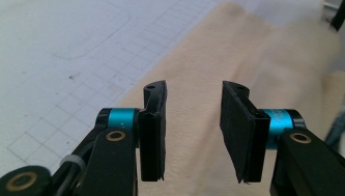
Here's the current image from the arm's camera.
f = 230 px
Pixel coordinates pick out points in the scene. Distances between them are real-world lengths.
The distance of pixel 114,48 from pixel 216,16 is about 194 mm.
Going straight from pixel 115,77 to pixel 144,81 covers 37 mm.
Pixel 265,19 lies at roughly 405 mm from the camera.
In this image, the depth of pixel 168,173 is roughly 212 mm.
When pixel 15,162 and pixel 115,77 are compared by camera distance, the farther is pixel 115,77.
Pixel 216,16 sits deeper in the scene than pixel 144,81, by 114 mm.
